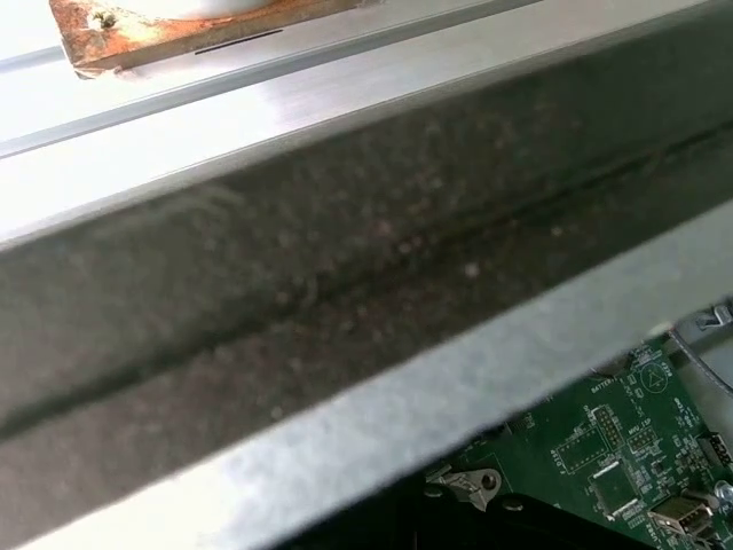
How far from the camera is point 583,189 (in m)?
0.028

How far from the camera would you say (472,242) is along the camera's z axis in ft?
0.085

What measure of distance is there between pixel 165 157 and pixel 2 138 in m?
0.068

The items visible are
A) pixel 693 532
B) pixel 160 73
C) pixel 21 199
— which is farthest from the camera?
pixel 160 73

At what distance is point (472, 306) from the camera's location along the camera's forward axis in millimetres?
26

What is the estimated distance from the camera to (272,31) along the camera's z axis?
0.222 metres

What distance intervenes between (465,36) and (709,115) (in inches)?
9.52

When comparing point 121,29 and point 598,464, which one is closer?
point 598,464

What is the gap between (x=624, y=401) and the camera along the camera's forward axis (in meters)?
0.184

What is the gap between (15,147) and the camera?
0.193 metres

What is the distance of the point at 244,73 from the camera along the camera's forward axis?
216 millimetres

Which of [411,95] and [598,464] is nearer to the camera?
[598,464]

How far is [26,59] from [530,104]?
0.839 feet

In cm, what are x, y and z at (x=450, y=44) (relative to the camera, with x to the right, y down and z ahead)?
(4.4, -12.4, 23.6)

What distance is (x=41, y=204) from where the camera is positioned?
189mm

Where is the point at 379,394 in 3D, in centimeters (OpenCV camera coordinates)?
(0.1, 0.6, 2.4)

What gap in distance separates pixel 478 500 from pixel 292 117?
0.593ft
